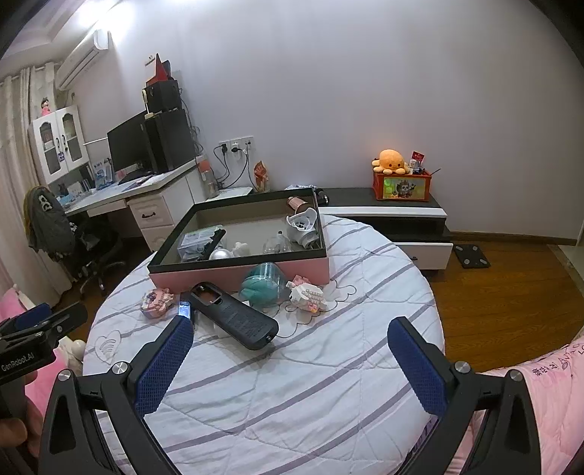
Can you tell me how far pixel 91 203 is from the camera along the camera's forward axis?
1196 mm

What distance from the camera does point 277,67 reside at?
1116 mm

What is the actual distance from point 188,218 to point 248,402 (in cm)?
40.3

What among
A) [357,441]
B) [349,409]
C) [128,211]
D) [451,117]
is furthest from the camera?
[128,211]

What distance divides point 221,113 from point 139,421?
1.597 meters

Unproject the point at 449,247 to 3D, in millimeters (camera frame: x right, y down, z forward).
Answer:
(871, 41, 1078)

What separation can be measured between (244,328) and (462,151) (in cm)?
164.1

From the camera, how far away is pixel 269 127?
1.337 m

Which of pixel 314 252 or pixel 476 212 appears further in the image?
pixel 476 212

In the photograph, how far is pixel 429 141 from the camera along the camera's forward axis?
1.190m

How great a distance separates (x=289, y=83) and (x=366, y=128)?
0.529m

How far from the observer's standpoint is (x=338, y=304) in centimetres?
28.8

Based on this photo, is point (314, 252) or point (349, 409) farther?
point (314, 252)

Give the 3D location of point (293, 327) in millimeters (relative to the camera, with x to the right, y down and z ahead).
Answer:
(2, 109, 267)

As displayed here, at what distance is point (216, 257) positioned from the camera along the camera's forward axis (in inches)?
13.23

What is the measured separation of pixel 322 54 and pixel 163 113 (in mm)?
979

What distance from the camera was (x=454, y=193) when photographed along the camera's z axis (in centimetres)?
131.6

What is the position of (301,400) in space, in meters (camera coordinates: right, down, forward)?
(0.010, 0.156, 0.185)

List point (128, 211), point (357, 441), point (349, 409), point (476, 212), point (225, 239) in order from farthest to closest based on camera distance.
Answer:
point (128, 211), point (476, 212), point (225, 239), point (349, 409), point (357, 441)

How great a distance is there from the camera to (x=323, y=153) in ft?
4.508

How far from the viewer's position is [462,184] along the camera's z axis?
1270mm

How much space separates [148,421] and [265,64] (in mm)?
1571

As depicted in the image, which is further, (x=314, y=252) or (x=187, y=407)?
(x=314, y=252)
